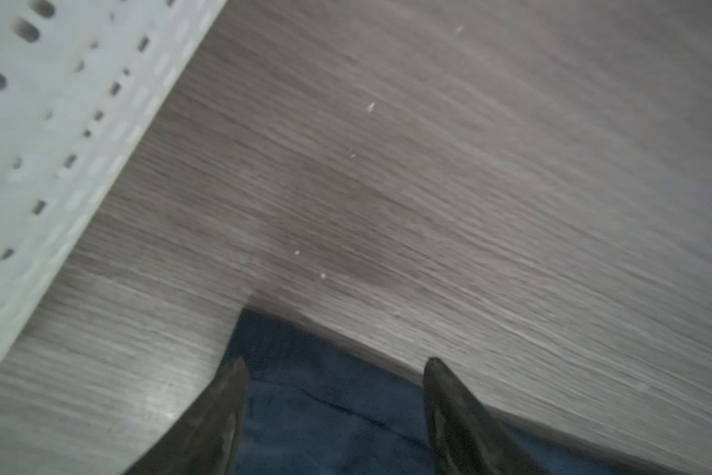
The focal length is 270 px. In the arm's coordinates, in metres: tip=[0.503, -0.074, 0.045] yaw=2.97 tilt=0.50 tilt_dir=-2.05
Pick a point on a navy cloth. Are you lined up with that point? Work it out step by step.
Navy cloth: pixel (334, 415)
Spot straight below the gripper: (314, 347)
Error right in the image ≈ 0.009 m
Error up in the image ≈ -0.030 m
Image right, in the arm's axes = (cos(yaw), sin(yaw)) = (cos(2.97), sin(2.97)) = (-0.985, 0.171)
Image up, in the arm's axes = (-sin(yaw), cos(yaw)) = (-0.171, -0.985)
Move = error right × image right + error up × image up = 0.009 × (-0.985, 0.171) + (-0.030) × (-0.171, -0.985) = (-0.004, 0.031) m
Goal = tip + move = (0.503, -0.074) + (-0.004, 0.031) = (0.499, -0.043) m
Length of the move = √((-0.004)² + 0.031²) = 0.031 m
Lined up (within 0.02 m)? 0.031 ≥ 0.02, so no
